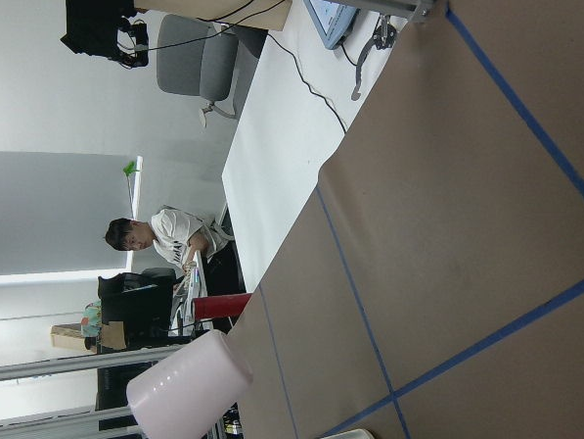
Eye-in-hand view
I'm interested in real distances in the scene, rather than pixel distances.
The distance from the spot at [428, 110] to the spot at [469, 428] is 39.0 cm.
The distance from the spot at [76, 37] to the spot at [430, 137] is 95.5 cm.
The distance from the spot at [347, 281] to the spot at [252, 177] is 80.5 cm.
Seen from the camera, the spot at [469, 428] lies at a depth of 53.0 cm.
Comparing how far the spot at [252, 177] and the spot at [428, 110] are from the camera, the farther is the spot at [252, 177].
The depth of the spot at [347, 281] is 77.0 cm.
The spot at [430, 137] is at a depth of 57.9 cm.
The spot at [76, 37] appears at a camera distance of 111.7 cm.
